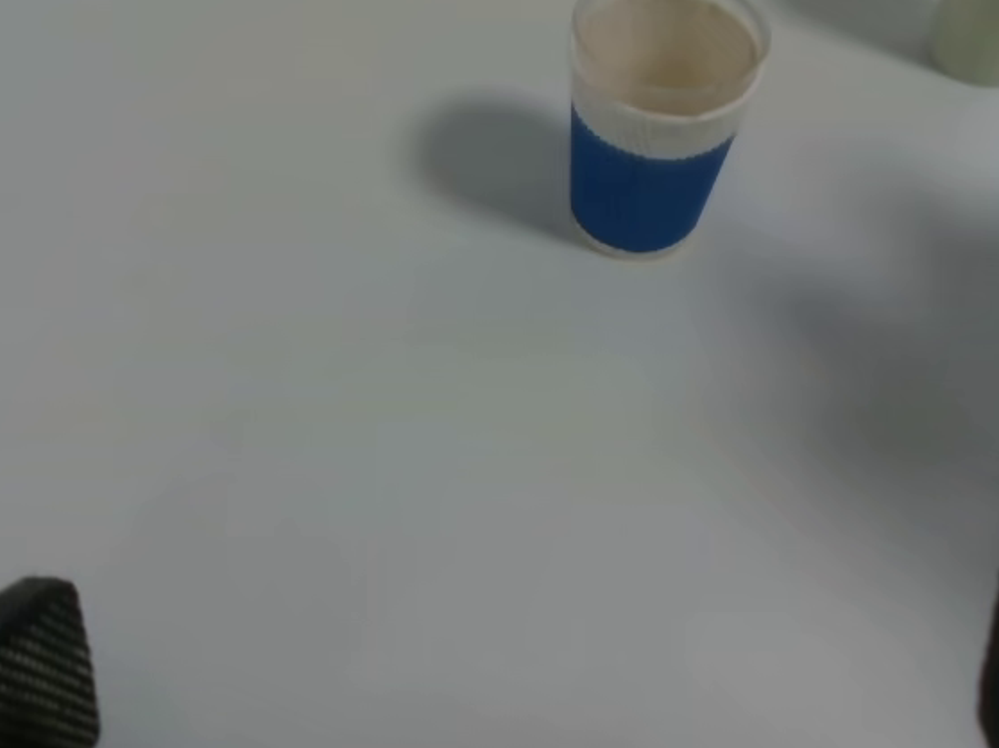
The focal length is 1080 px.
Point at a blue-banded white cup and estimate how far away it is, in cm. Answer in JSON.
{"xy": [668, 43], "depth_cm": 37.6}
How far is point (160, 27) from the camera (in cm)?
49.7
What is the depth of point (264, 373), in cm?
38.7
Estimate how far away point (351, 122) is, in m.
0.464
